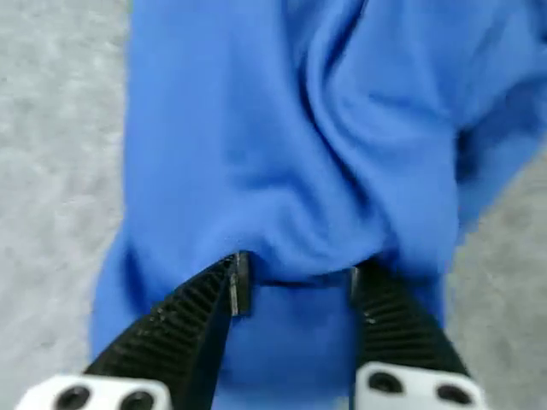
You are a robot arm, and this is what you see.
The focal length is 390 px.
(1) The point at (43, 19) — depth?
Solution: 16.3 centimetres.
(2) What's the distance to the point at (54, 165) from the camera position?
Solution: 16.7 centimetres.
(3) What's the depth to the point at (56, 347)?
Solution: 17.5 centimetres.
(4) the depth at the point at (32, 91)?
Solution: 16.6 centimetres.
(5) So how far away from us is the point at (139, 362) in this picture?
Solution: 8.4 centimetres.
